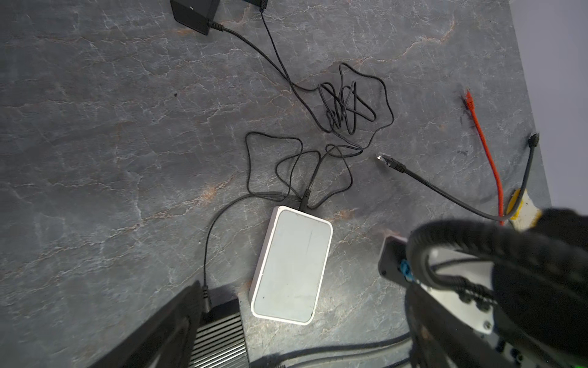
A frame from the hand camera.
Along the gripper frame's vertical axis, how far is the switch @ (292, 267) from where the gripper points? 85mm down.
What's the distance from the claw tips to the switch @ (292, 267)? 128mm.
